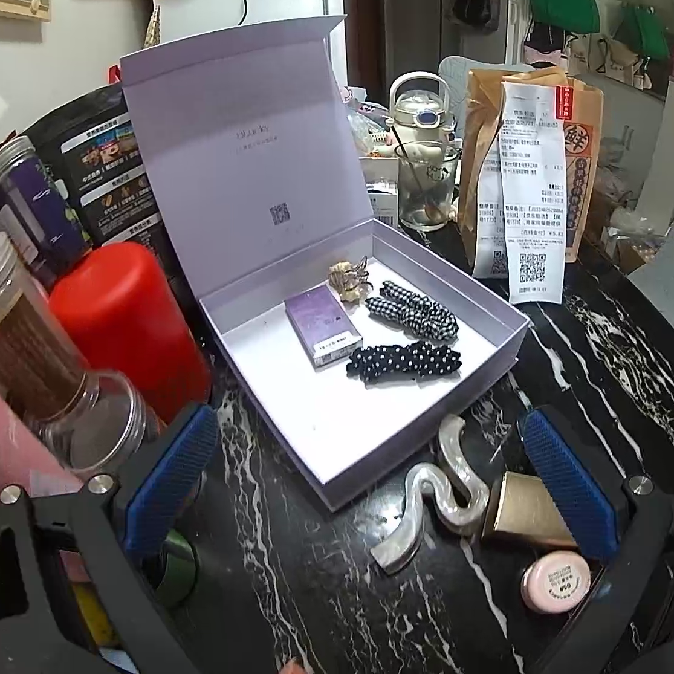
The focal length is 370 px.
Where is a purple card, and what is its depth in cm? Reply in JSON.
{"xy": [326, 331], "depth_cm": 35.4}
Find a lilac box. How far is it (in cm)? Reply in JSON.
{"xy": [239, 113], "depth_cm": 31.5}
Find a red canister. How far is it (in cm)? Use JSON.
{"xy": [114, 304], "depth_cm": 20.4}
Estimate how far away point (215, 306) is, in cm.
34.9
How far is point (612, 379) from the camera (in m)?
0.314
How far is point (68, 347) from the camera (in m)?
0.170
